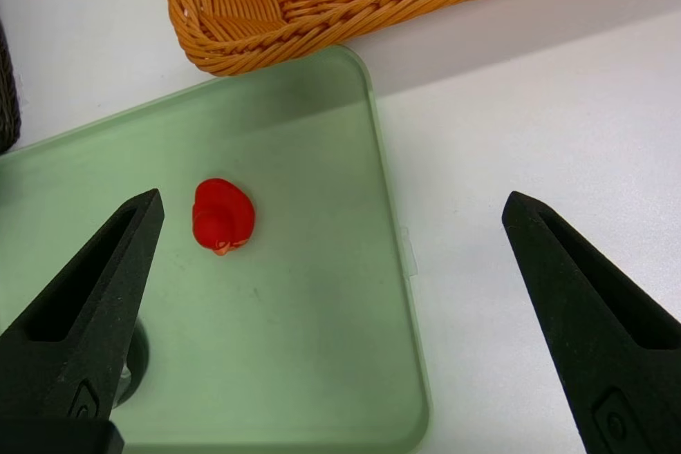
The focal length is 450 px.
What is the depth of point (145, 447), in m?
0.359
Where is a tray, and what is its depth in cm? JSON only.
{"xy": [284, 379], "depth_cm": 31.6}
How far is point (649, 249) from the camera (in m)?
0.240
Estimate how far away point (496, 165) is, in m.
0.268
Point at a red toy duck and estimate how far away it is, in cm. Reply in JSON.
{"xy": [222, 204], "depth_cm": 30.4}
